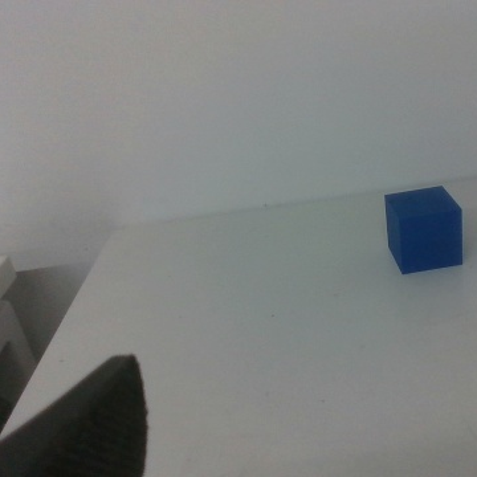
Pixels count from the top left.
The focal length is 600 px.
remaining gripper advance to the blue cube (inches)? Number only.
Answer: 13.4
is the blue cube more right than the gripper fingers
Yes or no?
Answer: Yes.
